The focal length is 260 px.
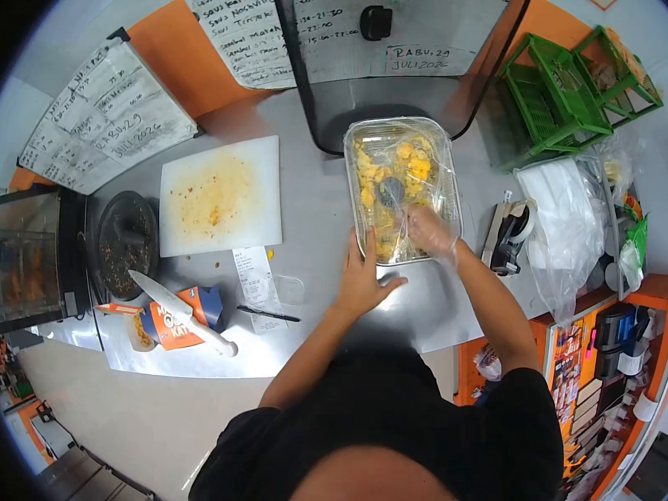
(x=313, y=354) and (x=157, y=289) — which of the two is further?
(x=157, y=289)

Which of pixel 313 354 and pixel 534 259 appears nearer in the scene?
pixel 313 354

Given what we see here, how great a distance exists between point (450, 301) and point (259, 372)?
483mm

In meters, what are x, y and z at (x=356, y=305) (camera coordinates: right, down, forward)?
(0.039, 0.098, 0.445)

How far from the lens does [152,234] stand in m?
0.508

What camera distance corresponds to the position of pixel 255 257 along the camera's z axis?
0.547m

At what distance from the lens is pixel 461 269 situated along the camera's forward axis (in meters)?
0.389

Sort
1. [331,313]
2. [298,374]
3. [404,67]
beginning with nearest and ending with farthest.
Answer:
[298,374] → [331,313] → [404,67]

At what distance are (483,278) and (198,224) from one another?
60.0 centimetres

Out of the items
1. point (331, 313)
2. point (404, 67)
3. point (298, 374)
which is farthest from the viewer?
point (404, 67)

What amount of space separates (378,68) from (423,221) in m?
0.391

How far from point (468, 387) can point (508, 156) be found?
1282mm

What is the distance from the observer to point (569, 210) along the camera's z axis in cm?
47.2

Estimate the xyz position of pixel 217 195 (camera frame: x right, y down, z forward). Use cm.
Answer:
(-27.0, -12.5, 54.0)

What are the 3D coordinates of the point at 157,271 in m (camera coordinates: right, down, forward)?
(-0.474, 0.055, 0.563)

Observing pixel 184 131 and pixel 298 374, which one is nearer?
pixel 298 374

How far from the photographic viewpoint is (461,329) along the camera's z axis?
0.529 m

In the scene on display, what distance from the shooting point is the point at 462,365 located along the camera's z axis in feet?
3.981

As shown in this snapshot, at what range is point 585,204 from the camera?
43.2 centimetres

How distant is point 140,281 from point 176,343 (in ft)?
0.571

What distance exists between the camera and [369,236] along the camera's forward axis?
46.7cm

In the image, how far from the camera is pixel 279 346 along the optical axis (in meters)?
0.548

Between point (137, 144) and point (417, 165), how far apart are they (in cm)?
72.3
